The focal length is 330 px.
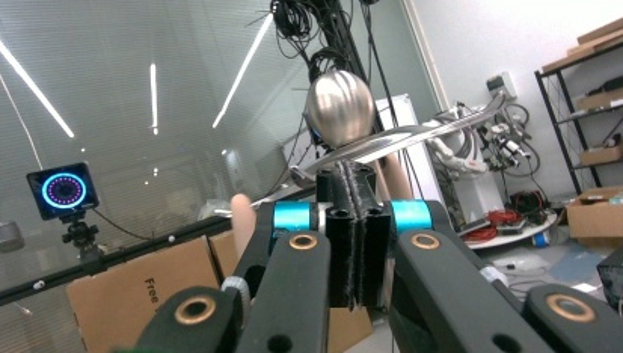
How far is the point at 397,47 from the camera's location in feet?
11.498

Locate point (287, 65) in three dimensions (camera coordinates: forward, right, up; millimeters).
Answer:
(3176, -233, 1073)

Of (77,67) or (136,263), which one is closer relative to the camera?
(136,263)

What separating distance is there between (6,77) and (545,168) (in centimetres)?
427.8

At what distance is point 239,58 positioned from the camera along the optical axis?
2.991 meters

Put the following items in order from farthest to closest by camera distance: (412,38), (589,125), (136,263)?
1. (412,38)
2. (589,125)
3. (136,263)

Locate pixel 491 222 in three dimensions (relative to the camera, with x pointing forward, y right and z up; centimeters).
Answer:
(262.7, 144.0, -37.0)

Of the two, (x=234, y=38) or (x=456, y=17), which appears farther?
(x=456, y=17)

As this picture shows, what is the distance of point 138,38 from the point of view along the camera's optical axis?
2.653m

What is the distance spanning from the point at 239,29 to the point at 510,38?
7.999 ft

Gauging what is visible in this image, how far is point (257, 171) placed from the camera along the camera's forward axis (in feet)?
9.663

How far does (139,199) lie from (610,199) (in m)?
3.269

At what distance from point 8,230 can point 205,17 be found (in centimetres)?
226.0

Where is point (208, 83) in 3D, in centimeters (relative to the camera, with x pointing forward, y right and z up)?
(285.8, -89.5, 81.0)

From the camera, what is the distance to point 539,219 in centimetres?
258.7

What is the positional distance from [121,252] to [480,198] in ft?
8.735

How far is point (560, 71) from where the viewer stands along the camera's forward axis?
2633 millimetres

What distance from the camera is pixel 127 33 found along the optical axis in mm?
2625

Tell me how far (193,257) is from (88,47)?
1960 millimetres

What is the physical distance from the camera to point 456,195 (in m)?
2.945

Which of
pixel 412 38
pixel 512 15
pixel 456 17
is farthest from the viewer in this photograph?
pixel 412 38

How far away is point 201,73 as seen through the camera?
283.9cm
